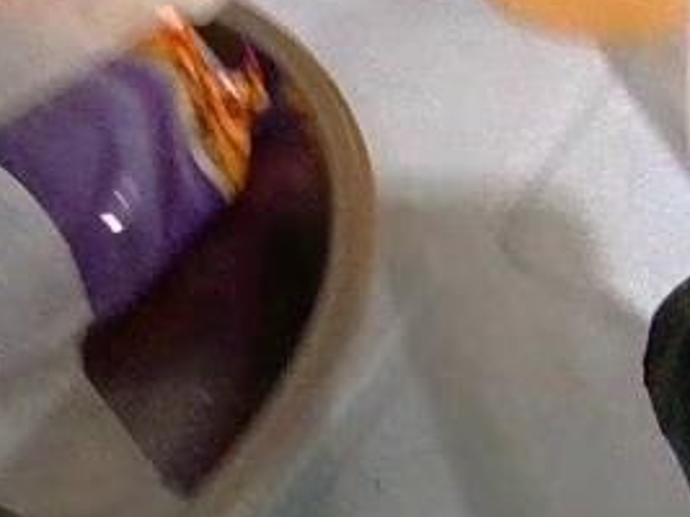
(1) Is the spot at 3,21 in excess of 8 cm from the lens?
Solution: yep
(2) The spot at 450,241 and the spot at 63,86: which one is nearer to the camera?
Solution: the spot at 63,86
(3) Can you tell how far the spot at 536,73 is from the camera, in cm?
Solution: 24.3 cm
(4) Which is closer to where the photo was taken from, the spot at 135,195 or the spot at 624,11?
Solution: the spot at 135,195
